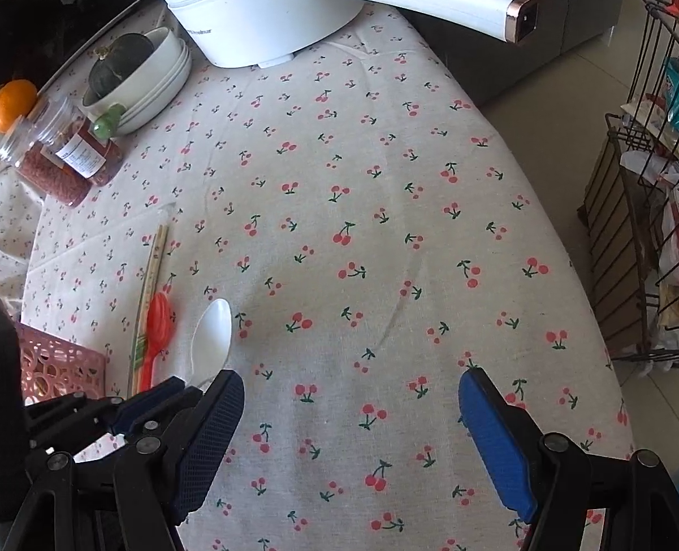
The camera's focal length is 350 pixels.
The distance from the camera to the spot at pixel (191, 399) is 18.3 cm.
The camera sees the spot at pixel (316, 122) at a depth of 28.4 cm.
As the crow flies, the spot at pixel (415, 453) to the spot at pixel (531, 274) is 12.3 cm.
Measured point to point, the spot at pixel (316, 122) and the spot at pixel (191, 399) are 23.9 cm apart.
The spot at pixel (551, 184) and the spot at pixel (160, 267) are 60.3 cm apart.
